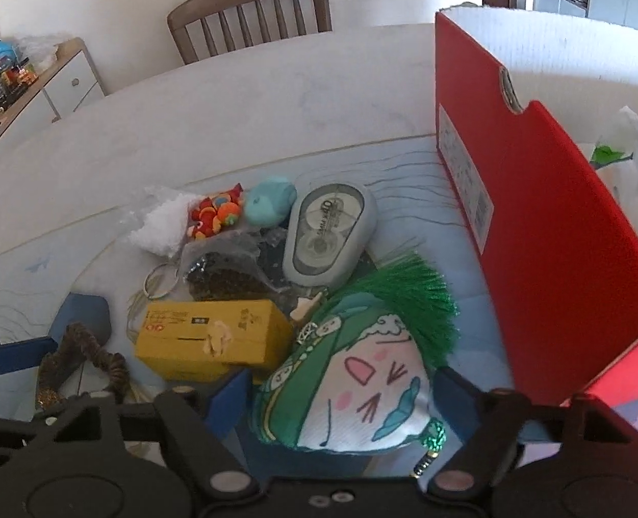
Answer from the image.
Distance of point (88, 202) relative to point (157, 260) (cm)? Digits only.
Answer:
14.0
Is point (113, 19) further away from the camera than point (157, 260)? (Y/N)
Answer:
Y.
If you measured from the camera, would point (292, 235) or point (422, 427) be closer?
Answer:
point (422, 427)
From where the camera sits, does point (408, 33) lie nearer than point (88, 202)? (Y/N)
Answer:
N.
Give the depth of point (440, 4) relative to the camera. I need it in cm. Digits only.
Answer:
97.5
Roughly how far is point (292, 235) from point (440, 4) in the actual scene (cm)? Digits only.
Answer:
118.0
